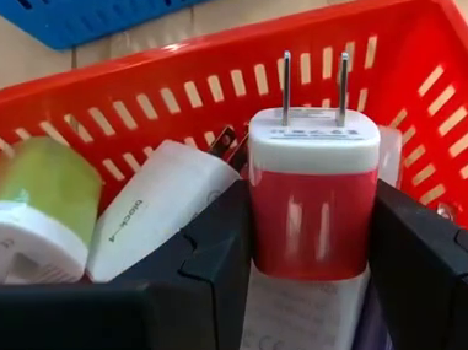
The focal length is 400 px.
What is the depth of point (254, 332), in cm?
10.2
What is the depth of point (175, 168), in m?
0.110
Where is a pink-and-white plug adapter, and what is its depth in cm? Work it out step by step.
Pixel: (312, 144)
Endpoints: (249, 166), (377, 166)
Size in pixels = 377 − 249 = 128 px
True size ≈ 2.9 cm
Depth = focal length × true size ÷ size in pixels = 400 × 2.9 ÷ 128 = 9.1 cm
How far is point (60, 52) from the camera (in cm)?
18.1
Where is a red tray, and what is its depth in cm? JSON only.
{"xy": [424, 105], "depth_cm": 12.6}
